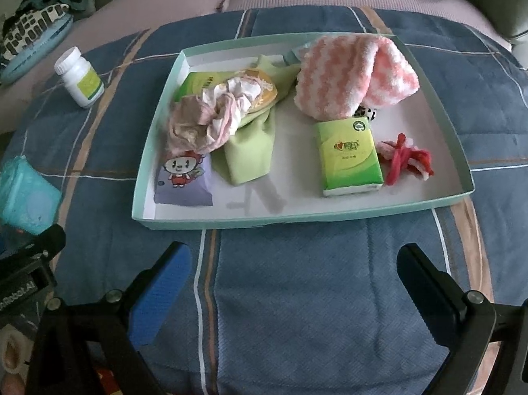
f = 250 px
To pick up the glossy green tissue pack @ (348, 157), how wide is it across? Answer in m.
Roughly 0.045 metres

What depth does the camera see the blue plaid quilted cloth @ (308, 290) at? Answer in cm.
Roughly 16.3 centimetres

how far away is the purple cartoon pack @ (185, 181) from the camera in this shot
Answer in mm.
Roughly 196 millimetres

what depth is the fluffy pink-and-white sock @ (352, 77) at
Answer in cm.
Roughly 18.5 centimetres

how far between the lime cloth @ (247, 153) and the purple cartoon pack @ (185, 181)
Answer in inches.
Roughly 2.3 inches

